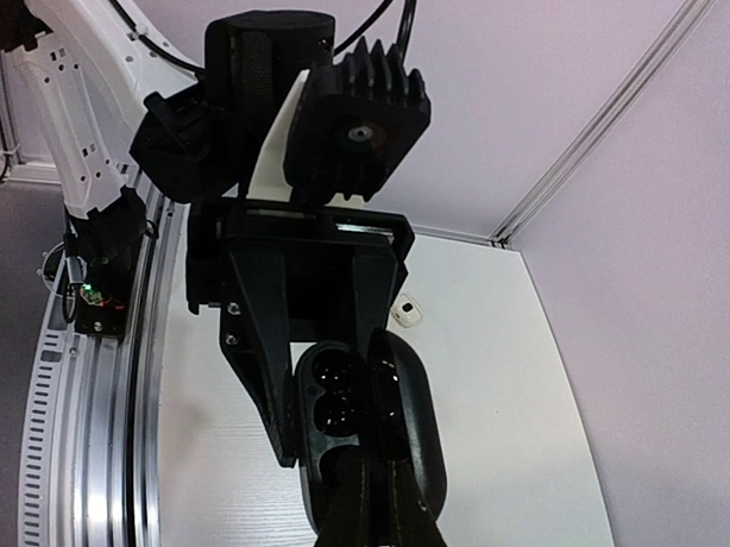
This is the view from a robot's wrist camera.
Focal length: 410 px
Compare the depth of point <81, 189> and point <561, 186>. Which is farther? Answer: Point <561, 186>
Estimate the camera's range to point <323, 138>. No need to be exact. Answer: 12 cm
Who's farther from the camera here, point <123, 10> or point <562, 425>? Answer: Point <562, 425>
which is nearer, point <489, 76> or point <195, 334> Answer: Point <195, 334>
